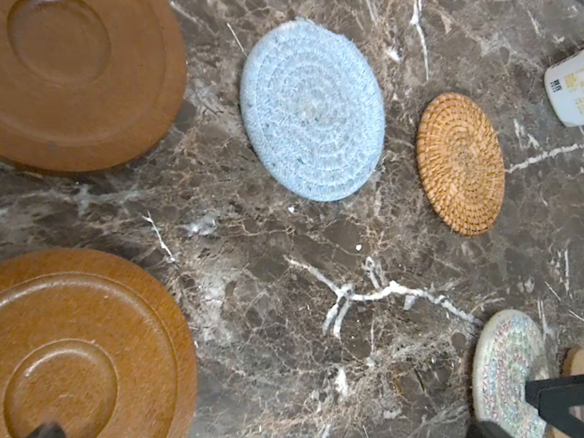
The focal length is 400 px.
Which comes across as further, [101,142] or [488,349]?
[488,349]

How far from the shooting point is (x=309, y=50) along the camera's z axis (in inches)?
9.71

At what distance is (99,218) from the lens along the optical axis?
0.175 m

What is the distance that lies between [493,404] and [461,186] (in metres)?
0.153

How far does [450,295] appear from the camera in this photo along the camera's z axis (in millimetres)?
304

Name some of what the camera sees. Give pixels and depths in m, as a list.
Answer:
- brown wooden saucer-shaped coaster [36, 394]: 0.149 m

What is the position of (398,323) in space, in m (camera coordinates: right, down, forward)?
(0.070, 0.065, 0.270)

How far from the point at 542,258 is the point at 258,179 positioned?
30.1cm

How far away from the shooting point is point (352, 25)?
0.920ft

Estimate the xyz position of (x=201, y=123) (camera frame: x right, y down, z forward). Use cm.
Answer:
(-4.9, -4.7, 20.8)

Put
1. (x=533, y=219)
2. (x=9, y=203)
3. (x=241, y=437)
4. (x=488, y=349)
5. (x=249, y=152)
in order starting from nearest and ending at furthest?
1. (x=9, y=203)
2. (x=241, y=437)
3. (x=249, y=152)
4. (x=488, y=349)
5. (x=533, y=219)

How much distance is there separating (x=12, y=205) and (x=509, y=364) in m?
0.346

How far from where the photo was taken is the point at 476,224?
0.323 metres

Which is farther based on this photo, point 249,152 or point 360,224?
point 360,224

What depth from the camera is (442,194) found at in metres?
0.304

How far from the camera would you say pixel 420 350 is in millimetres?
278

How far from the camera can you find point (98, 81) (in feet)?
0.565

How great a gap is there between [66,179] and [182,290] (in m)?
0.070
